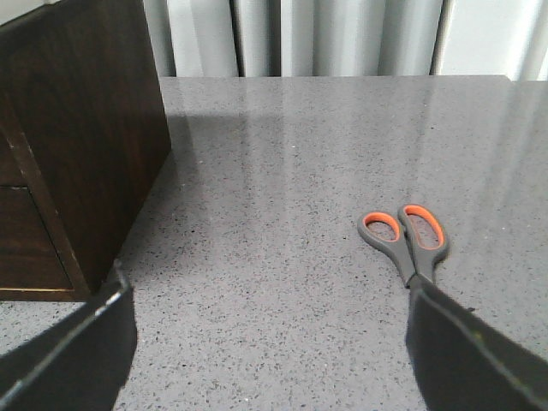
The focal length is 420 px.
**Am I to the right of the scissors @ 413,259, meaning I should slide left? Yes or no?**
No

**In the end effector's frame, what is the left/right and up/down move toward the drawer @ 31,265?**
The gripper should go 183 millimeters to the left and 90 millimeters down.

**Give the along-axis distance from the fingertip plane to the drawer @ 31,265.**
The drawer @ 31,265 is 184 millimeters ahead.

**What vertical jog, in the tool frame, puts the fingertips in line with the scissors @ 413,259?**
You'd move 106 millimeters down.

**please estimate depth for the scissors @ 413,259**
361 millimeters or so.

